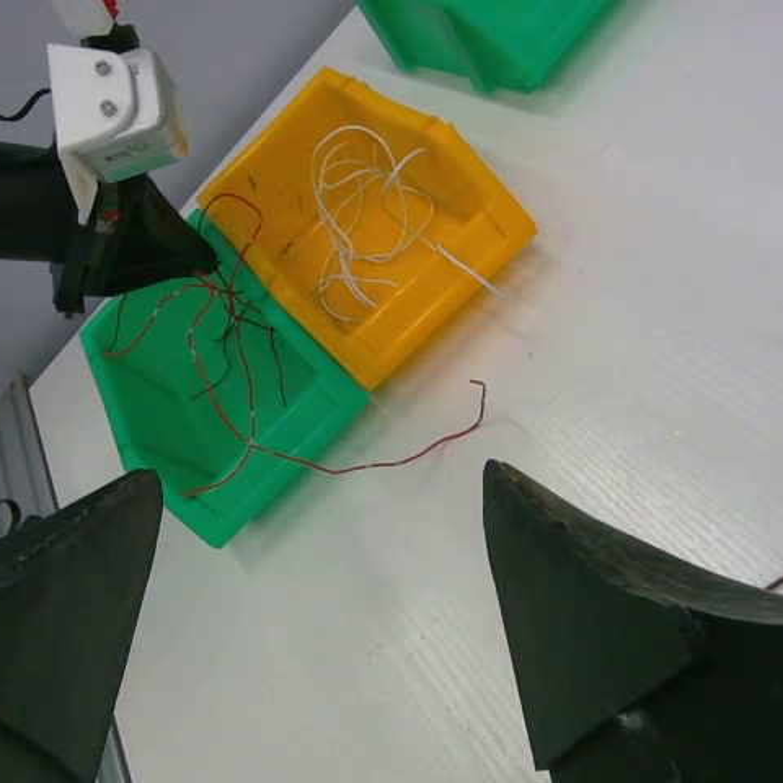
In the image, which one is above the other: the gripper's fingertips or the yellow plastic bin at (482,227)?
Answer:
the yellow plastic bin at (482,227)
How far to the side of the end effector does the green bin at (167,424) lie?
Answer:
left 10.3 cm
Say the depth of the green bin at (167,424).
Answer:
40.4 cm
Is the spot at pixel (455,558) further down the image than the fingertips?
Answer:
yes
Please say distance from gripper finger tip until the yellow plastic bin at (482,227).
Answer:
21.4 cm
